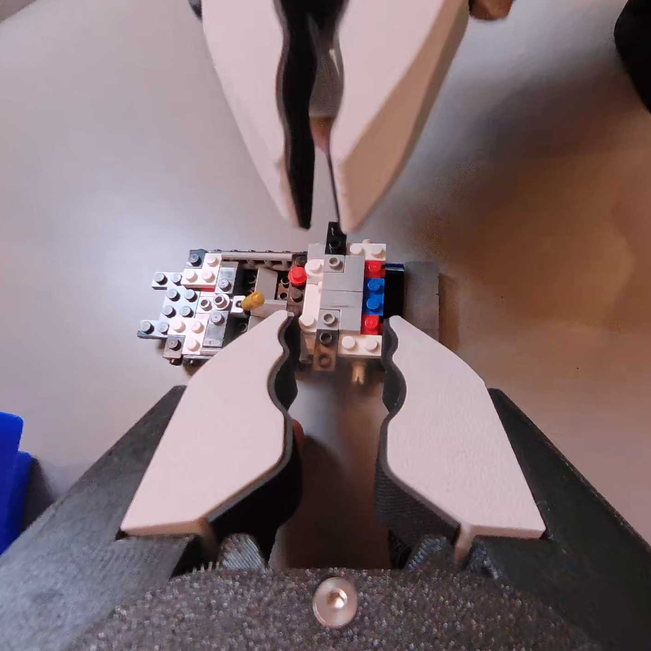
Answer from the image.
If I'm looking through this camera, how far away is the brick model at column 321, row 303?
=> approximately 0.140 meters
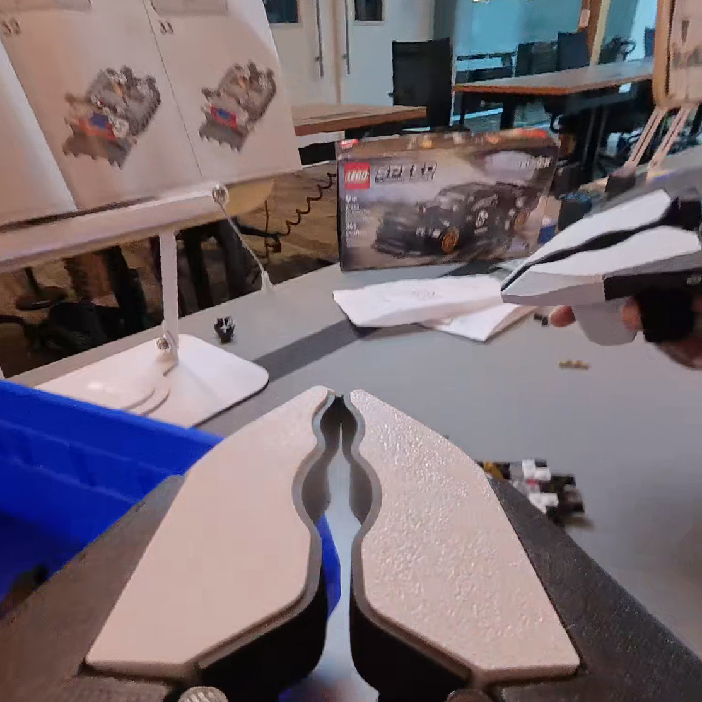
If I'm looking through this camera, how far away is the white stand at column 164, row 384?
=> approximately 0.449 meters
